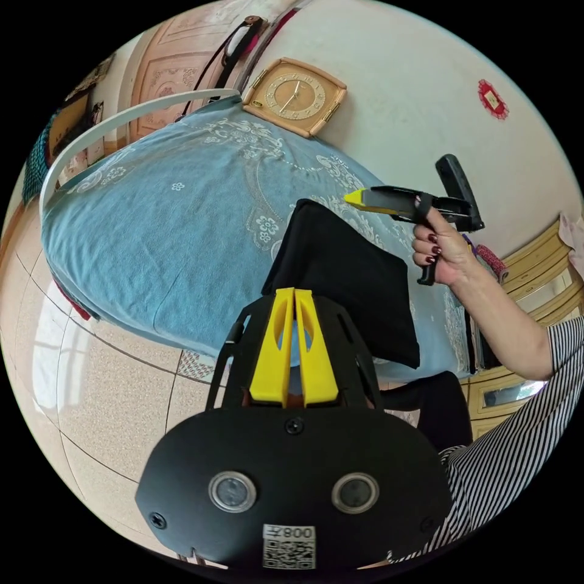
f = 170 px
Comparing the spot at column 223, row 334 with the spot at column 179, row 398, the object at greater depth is the spot at column 179, row 398.
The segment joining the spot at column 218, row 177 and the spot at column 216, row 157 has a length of 8.8 centimetres.
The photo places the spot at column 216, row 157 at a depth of 27.4 centimetres.
